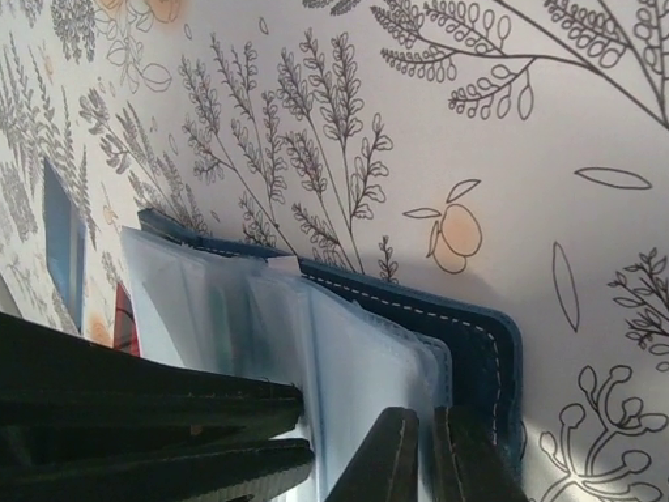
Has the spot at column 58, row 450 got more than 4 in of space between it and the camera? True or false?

True

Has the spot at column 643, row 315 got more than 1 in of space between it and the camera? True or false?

True

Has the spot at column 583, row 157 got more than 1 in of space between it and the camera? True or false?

True

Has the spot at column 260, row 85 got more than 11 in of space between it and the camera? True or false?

False

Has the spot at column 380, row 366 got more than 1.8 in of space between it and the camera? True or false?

True

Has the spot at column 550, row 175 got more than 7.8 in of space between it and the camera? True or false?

False

